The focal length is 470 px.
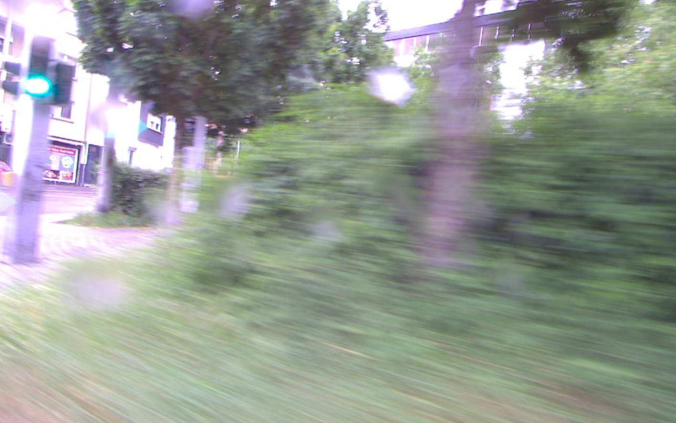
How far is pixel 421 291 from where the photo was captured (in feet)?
9.32

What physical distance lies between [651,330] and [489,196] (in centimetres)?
117

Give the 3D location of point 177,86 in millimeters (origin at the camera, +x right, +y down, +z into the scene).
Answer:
(-3344, -2502, 9914)

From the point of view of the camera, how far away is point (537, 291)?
2.95m

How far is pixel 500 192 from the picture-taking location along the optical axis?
10.5ft

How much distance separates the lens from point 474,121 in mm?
2918

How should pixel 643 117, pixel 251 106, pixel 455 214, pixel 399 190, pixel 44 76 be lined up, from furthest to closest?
pixel 251 106
pixel 44 76
pixel 643 117
pixel 399 190
pixel 455 214

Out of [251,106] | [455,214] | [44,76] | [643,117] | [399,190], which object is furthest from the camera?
[251,106]

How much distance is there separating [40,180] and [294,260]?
538 cm

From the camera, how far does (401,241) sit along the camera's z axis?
9.19 feet

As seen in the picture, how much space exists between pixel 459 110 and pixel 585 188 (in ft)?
3.37

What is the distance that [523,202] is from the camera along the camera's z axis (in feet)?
9.69

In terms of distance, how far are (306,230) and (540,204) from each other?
1576mm

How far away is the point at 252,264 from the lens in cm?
343

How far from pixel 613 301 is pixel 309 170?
216cm

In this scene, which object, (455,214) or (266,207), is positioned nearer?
(455,214)

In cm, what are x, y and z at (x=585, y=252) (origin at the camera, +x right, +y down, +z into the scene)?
(153, 24, 288)

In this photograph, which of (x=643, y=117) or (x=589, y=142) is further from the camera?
(x=643, y=117)

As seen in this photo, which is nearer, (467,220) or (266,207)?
(467,220)

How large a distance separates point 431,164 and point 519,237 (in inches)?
49.5

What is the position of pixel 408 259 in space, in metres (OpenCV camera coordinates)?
(0.43, 0.28, 2.84)

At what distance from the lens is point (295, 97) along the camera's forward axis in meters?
4.78

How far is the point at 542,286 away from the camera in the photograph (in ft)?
10.1
